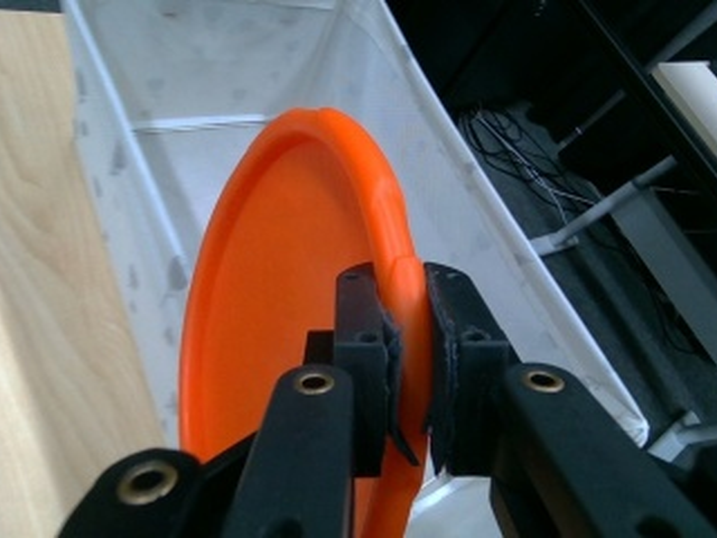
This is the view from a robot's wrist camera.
Operator: For the log: distance between pixel (478, 509) and pixel (675, 90)?
a: 38.6 in
b: 27.2 in
Robot: a
Operator: What is the Euclidean distance between pixel (281, 72) and pixel (570, 256)?
a: 43.7 in
b: 28.6 in
c: 66.8 in
d: 18.7 in
Robot: c
Operator: What distance is pixel (570, 256) from the camera at?
a: 324.3 in
b: 667.9 in
c: 157.5 in
d: 76.5 in
Robot: d
Operator: Depth of pixel (355, 323) from the viewer?
a: 9.6 in
b: 3.3 in
c: 4.7 in
d: 6.7 in
Robot: b
Operator: depth from camera for pixel (675, 90)
a: 27.7 in
b: 39.4 in
Robot: b
